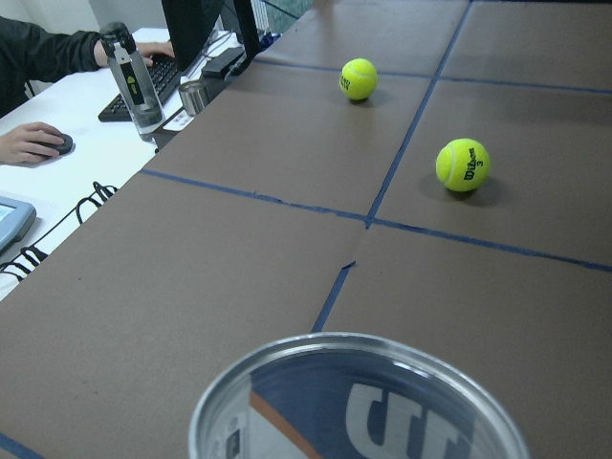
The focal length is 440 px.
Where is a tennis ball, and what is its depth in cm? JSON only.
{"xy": [462, 163], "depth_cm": 56.4}
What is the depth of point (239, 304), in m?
0.51
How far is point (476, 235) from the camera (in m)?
0.55
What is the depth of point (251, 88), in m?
0.90
